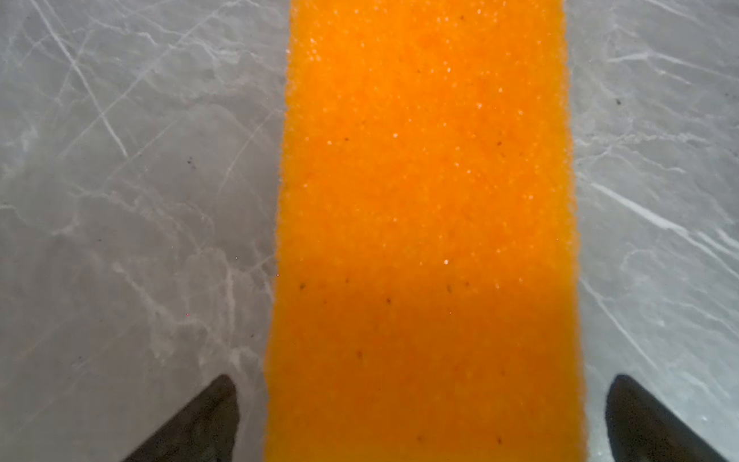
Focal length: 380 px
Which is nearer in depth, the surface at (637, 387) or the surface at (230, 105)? the surface at (637, 387)
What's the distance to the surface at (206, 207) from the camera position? 14.4 cm
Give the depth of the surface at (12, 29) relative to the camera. 16.3 cm
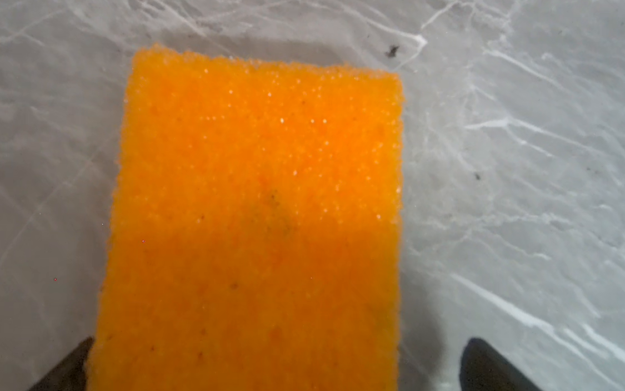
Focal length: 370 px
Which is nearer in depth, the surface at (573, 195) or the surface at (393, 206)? the surface at (393, 206)
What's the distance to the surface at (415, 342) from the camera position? 11.2 cm
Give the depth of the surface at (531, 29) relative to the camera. 12.1 cm
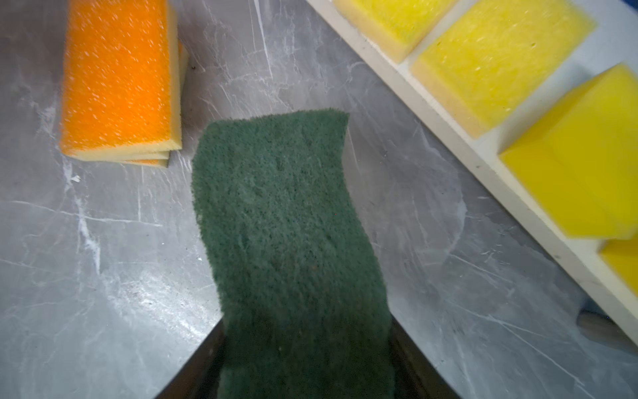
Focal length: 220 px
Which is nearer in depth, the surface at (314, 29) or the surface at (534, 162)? the surface at (534, 162)
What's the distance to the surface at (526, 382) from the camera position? 19.9 cm
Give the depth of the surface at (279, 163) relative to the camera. 9.6 cm
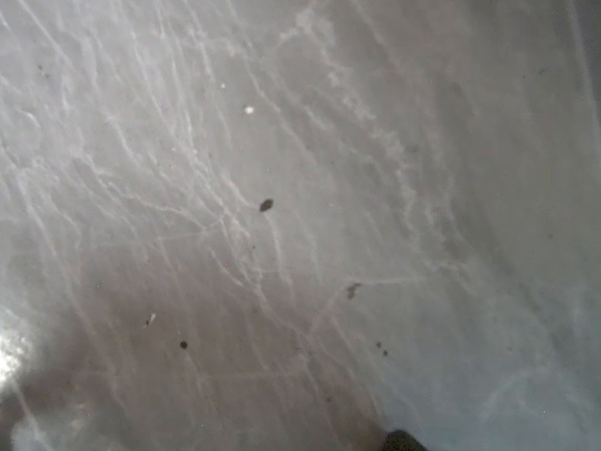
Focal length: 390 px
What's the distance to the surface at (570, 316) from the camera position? 11.9 cm
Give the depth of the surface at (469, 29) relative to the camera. 10.9 cm
